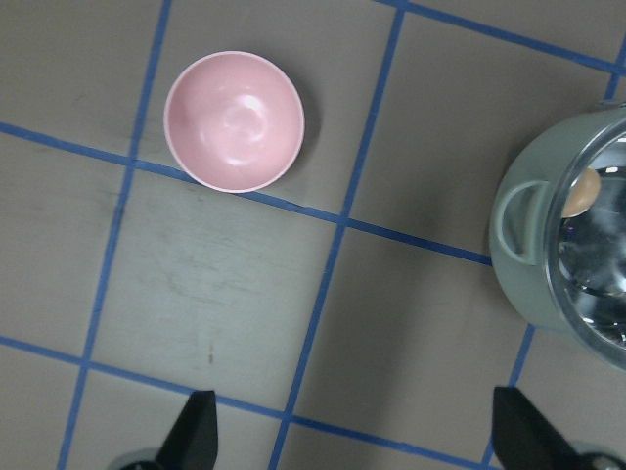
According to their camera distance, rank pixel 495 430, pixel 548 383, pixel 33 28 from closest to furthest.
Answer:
1. pixel 495 430
2. pixel 33 28
3. pixel 548 383

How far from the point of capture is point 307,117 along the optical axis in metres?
0.477

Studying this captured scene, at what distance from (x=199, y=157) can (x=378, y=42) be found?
0.220 meters

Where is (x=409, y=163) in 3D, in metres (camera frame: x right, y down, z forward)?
(0.098, -0.076, 0.483)

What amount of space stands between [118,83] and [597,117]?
0.451m

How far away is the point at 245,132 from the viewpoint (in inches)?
18.37

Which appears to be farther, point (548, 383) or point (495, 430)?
point (548, 383)

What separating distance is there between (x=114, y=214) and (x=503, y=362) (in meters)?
0.456

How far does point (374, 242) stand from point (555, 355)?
0.800 feet

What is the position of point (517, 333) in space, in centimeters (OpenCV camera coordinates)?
(22.4, 11.1, 50.5)

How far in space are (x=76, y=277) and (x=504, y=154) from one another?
18.83 inches

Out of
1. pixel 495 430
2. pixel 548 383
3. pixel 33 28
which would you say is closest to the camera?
pixel 495 430

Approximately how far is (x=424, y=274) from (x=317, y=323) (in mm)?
129

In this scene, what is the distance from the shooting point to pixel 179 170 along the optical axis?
477mm

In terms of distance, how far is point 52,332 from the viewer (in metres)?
0.494

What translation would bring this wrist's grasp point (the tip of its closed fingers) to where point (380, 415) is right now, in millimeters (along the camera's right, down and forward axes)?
(59, 147, 352)

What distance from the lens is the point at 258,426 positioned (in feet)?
1.674

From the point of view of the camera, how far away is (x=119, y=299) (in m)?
0.492

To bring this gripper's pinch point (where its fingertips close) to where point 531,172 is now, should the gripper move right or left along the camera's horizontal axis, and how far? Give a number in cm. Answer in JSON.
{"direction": "right", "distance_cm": 17.2}

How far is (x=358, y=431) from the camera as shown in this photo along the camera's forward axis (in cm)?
51.3

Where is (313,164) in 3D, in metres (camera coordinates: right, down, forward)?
(-0.004, -0.075, 0.482)

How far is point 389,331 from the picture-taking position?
50.2 centimetres

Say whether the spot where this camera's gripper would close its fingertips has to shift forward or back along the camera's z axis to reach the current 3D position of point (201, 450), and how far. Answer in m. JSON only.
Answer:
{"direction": "back", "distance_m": 0.033}

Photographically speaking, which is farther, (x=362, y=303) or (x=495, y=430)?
(x=362, y=303)

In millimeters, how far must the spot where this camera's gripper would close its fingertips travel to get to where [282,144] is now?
334

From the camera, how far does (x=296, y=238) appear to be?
0.489 meters

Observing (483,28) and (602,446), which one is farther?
(602,446)
